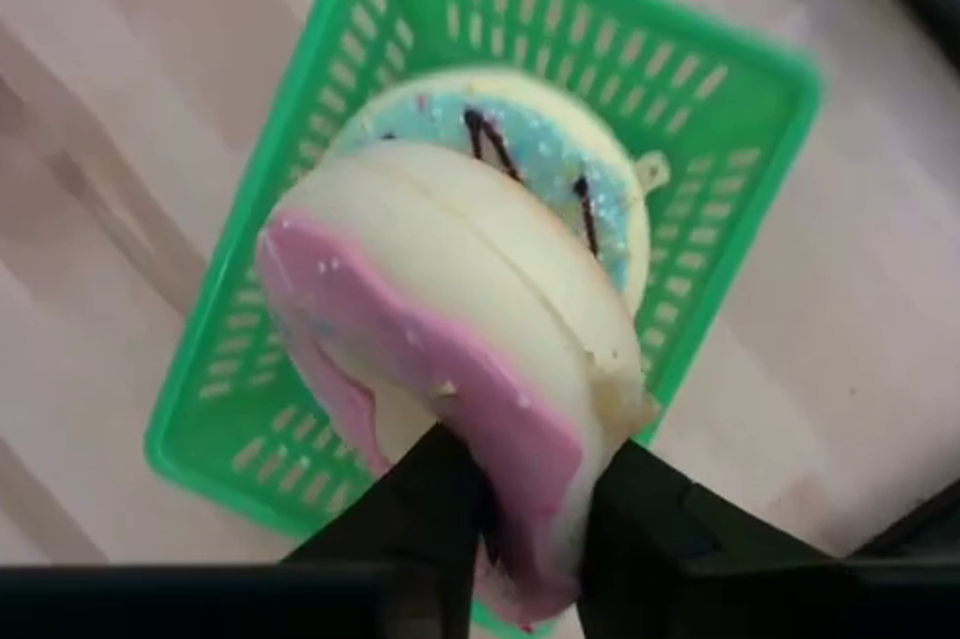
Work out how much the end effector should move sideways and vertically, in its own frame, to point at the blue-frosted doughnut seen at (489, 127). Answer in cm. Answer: Shift 0.5 centimeters left and 4.8 centimeters up.
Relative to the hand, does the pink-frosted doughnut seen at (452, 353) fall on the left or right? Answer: I'd say left.
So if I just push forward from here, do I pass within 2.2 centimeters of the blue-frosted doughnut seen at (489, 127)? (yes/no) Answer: No.
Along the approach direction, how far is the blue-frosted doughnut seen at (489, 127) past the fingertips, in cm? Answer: About 5.5 centimeters.
